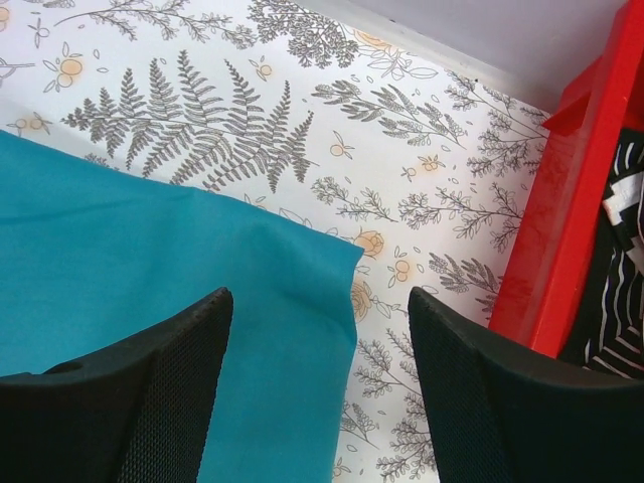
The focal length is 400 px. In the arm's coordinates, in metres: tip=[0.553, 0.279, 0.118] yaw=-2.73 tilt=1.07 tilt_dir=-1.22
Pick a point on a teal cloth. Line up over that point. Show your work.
Teal cloth: pixel (108, 251)
Going straight down, the gripper lands at: (307, 307)
Gap right in the picture: about -0.113 m
Gap up in the picture: about 0.030 m
Picture right, in the arm's axes = (cos(yaw), sin(yaw)) = (cos(-2.73), sin(-2.73)) = (-0.916, -0.400)
Picture up, in the arm's axes = (-sin(yaw), cos(yaw)) = (0.400, -0.916)
Move = gap right * picture right + gap up * picture up = -0.113 * (-0.916, -0.400) + 0.030 * (0.400, -0.916) = (0.116, 0.018) m
Target = tip + move = (0.553, 0.279) + (0.116, 0.018) = (0.669, 0.297) m
Distance to move = sqrt(0.116^2 + 0.018^2) = 0.117 m
Lined up before the move (within 0.02 m)? 0.117 >= 0.02, so no
